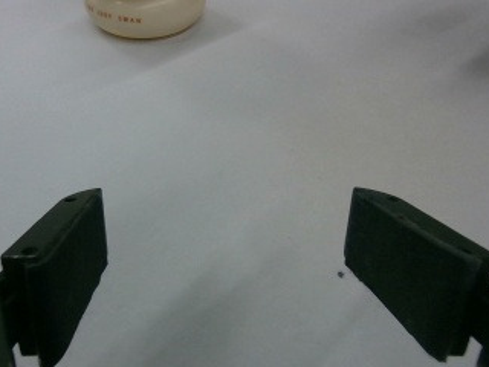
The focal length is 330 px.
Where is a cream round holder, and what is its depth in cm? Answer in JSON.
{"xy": [130, 19], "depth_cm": 25.4}
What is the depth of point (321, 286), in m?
0.146
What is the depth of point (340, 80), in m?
0.245
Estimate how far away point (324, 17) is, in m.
0.307
